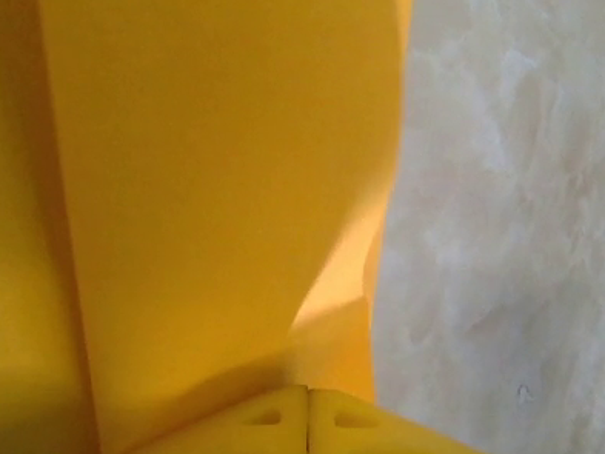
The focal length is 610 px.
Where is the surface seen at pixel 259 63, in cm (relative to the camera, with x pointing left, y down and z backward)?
(0.5, -2.0, -7.5)

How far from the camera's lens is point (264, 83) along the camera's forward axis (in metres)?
0.076

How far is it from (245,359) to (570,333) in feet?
0.562

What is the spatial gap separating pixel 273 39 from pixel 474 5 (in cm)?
6.4

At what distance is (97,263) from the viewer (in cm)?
6.5

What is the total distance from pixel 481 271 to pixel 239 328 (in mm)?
84

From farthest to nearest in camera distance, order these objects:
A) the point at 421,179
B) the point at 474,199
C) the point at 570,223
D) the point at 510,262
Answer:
the point at 570,223 > the point at 510,262 > the point at 474,199 > the point at 421,179

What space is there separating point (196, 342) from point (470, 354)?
0.310 ft

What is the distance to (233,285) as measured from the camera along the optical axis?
8.0 centimetres

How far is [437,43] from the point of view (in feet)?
0.371

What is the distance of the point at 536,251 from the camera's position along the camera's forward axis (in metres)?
0.176

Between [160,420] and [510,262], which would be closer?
[160,420]

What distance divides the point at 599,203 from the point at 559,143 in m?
0.056

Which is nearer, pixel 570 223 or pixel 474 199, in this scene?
pixel 474 199

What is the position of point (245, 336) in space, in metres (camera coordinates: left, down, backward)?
(0.008, 0.015, -0.083)

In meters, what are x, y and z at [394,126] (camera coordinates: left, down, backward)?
(-0.015, -0.017, -0.100)

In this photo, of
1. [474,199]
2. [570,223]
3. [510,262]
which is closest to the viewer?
[474,199]

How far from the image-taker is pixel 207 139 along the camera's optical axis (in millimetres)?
71

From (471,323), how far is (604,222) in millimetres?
110

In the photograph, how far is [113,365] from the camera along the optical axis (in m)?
0.069

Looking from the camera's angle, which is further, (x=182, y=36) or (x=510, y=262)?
(x=510, y=262)

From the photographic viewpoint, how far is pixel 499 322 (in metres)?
0.163

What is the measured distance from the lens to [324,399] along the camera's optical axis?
8.6cm
